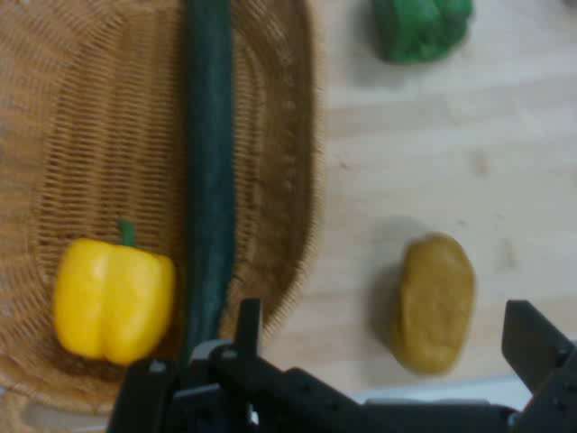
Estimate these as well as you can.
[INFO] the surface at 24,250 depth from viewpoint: 15.8 in
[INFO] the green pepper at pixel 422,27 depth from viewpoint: 15.7 in
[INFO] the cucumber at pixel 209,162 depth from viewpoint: 14.9 in
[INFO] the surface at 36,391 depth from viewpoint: 12.9 in
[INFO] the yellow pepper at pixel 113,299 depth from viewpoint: 13.5 in
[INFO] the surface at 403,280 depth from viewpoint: 14.2 in
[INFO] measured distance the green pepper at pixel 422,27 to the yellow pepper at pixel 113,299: 11.2 in
